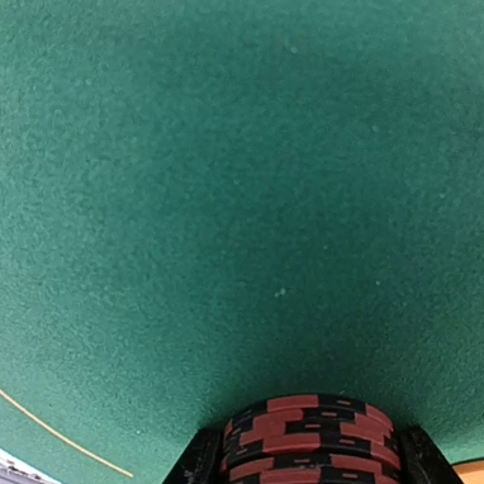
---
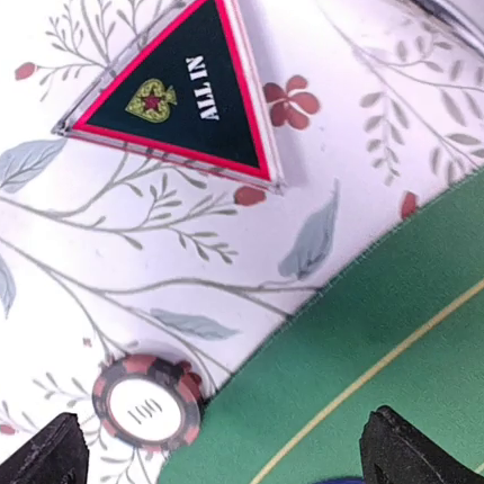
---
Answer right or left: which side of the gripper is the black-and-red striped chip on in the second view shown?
Left.

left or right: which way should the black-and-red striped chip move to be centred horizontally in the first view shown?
Left.

